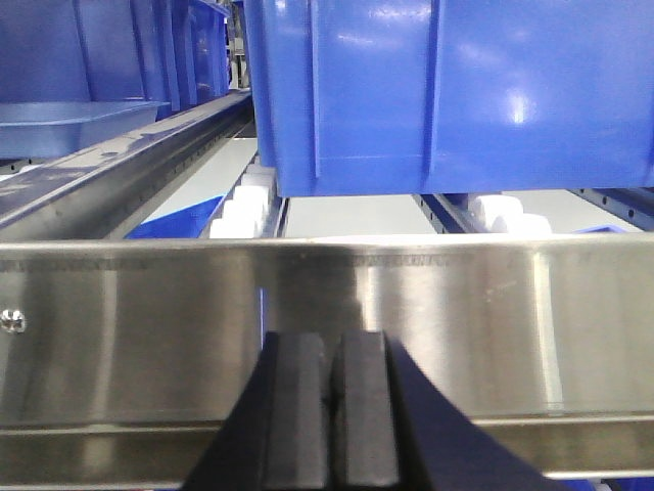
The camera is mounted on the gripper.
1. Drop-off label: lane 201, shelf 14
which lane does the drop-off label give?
The label gives lane 201.
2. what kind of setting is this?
It looks like an industrial setup with metal rails, possibly a conveyor line.
3. For the lip @ <308, 306> and the point at <497, 160>, whose distance to the camera is larger? Use a full sentence.
Given the lip @ <308, 306> and the point at <497, 160>, the farther one from the lens is the point at <497, 160>.
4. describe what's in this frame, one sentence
A shiny metal rail runs across the frame with dark gripper fingers in front of it, and behind it are small white roller-like parts, more metal rails and large glossy blue panels or containers.
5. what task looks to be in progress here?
It's not clear, but the gripper is facing the metal rail with nothing visibly held, perhaps about to handle the blue items behind it.
